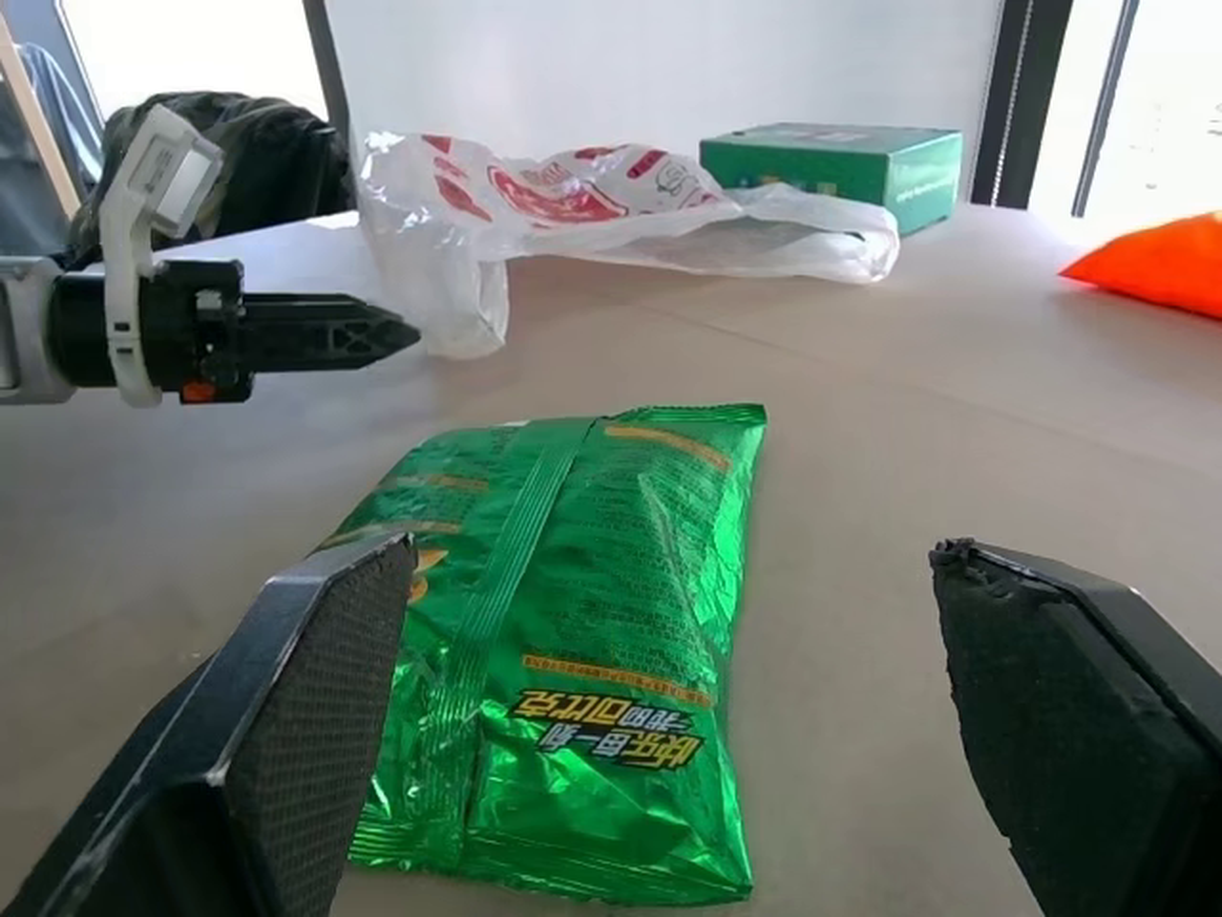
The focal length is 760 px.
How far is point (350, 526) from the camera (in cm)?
23.5
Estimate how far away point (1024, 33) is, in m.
0.733
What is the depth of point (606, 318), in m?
0.452
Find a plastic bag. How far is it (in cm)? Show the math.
Position in the image: (451, 211)
Edges: (370, 242), (891, 267)
Apparent size = √((891 − 370)² + (267 − 242)²) = 522 px
True size ≈ 31.9 cm
Distance = focal length × true size / apparent size = 760 × 31.9 / 522 = 46.4 cm
